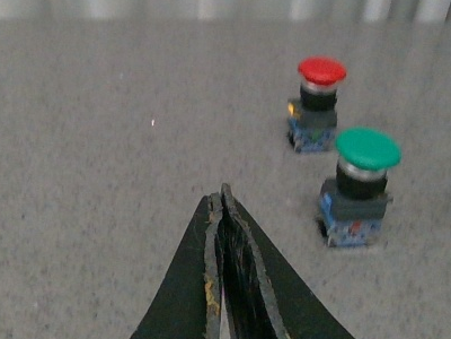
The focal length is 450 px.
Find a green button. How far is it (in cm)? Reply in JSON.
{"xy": [367, 148], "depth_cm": 26.5}
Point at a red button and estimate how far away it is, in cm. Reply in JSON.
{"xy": [319, 69], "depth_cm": 35.7}
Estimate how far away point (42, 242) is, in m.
0.301
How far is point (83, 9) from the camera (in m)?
0.693
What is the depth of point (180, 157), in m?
0.382
